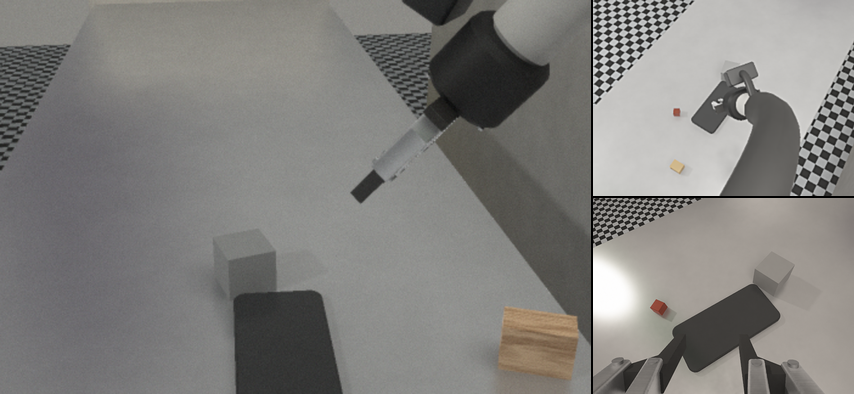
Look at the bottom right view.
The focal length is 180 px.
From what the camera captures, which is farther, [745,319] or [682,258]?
[682,258]

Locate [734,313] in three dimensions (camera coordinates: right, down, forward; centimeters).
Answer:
(1.7, 2.7, 28.1)

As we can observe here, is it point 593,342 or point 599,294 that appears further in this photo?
point 599,294

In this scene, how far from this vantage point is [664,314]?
296mm

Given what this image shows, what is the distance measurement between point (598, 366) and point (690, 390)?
0.142 meters

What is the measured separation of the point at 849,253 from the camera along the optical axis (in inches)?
13.11

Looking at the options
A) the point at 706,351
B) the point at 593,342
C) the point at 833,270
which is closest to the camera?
the point at 706,351

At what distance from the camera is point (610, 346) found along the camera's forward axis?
276 millimetres

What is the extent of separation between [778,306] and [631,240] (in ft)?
1.066

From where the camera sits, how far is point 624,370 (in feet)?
0.246

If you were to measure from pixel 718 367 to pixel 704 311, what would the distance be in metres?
0.084

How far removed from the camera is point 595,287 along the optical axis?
0.329 meters

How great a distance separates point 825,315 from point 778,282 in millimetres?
93

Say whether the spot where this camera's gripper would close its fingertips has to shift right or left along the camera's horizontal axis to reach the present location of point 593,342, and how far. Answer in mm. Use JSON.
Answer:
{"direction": "left", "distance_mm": 194}

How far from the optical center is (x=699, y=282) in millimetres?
323

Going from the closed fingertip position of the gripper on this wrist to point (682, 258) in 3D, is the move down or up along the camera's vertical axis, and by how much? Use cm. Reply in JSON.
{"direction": "up", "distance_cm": 10.1}

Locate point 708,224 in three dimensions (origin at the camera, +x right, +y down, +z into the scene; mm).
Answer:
(-32, -153, 391)

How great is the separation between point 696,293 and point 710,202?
0.800 ft

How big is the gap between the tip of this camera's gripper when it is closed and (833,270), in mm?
294

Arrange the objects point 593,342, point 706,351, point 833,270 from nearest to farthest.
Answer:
point 706,351 < point 593,342 < point 833,270

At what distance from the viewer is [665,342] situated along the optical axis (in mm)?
274

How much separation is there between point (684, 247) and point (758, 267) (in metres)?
0.165

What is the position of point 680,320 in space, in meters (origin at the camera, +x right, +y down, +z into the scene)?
(-0.068, 0.040, 0.289)

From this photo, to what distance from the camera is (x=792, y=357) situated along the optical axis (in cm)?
25.4

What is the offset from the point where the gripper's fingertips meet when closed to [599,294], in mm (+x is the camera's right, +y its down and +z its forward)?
(-213, -32, 208)

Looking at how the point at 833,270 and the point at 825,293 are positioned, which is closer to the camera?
the point at 825,293

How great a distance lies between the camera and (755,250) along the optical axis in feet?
1.145
